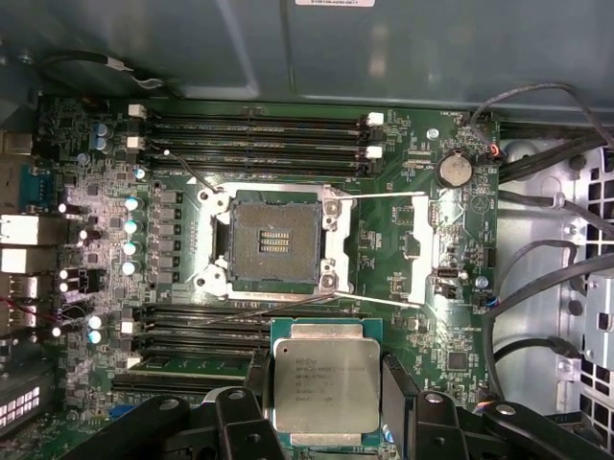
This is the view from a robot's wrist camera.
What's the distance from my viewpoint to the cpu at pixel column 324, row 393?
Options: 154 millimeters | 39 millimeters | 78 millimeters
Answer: 154 millimeters
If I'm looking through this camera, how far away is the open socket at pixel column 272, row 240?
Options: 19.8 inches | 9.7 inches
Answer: 9.7 inches
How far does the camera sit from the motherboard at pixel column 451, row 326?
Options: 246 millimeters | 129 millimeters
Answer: 246 millimeters
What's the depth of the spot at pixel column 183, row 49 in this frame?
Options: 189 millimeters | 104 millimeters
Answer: 189 millimeters
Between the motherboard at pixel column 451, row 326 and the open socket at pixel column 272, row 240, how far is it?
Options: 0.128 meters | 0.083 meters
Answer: 0.128 meters
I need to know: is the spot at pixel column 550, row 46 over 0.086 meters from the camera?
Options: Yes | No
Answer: Yes
